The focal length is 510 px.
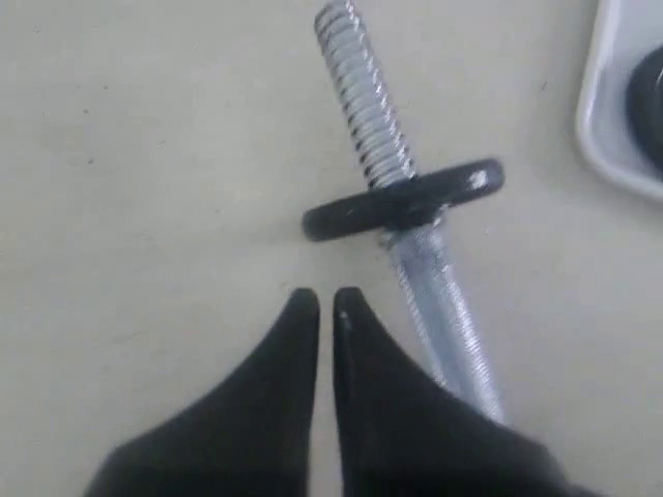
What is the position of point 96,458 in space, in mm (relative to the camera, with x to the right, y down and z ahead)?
(-105, 105, 232)

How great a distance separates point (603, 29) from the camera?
1.134 ft

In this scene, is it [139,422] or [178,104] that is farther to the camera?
[178,104]

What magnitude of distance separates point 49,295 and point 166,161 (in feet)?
0.287

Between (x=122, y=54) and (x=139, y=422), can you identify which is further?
(x=122, y=54)

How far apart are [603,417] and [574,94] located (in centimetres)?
19.1

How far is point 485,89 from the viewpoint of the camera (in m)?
0.317

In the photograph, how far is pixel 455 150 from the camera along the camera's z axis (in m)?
0.296

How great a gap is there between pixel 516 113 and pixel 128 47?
0.764ft

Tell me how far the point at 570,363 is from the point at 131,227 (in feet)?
0.778

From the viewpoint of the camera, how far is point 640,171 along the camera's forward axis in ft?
1.002

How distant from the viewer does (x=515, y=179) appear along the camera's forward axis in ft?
0.965

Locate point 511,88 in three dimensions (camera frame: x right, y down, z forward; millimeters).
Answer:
(113, -85, 319)

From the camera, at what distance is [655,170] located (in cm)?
30.6

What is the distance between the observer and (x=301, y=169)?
11.03 inches

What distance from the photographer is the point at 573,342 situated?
0.885 feet

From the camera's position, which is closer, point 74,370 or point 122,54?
point 74,370

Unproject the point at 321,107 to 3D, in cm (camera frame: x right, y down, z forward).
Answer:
(-0.5, -6.9, 29.7)

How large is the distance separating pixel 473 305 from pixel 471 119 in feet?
0.371

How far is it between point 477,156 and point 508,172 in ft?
0.065

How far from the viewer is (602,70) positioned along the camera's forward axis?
33.6 cm
